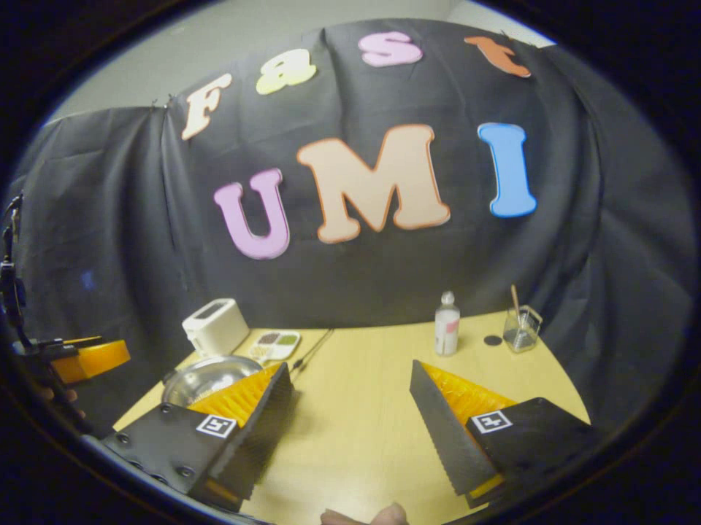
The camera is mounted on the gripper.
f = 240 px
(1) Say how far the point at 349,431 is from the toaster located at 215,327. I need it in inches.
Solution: It's about 20.7 inches.
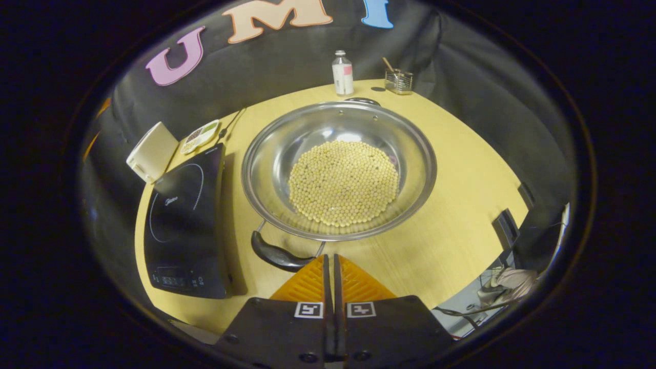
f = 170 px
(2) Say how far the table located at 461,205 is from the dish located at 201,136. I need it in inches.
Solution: It's about 29.3 inches.
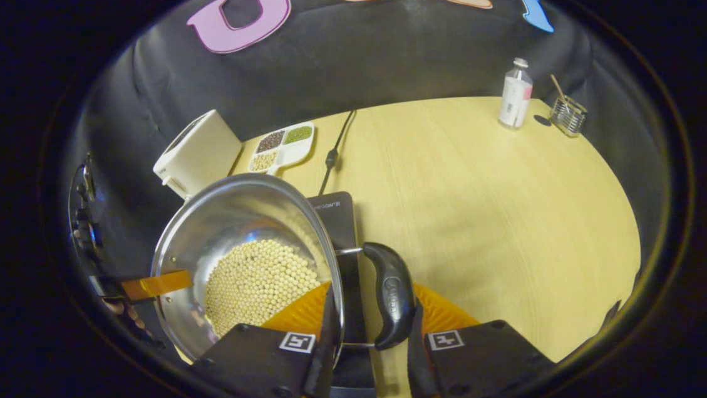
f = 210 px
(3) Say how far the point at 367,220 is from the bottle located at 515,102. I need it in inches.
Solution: It's about 15.6 inches.
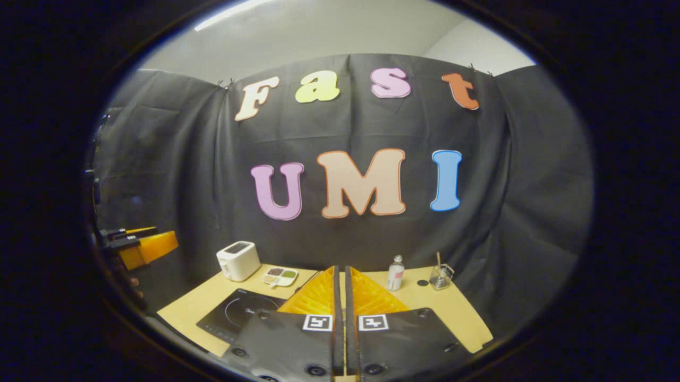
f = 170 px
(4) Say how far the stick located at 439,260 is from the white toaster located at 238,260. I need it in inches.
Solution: It's about 34.6 inches.
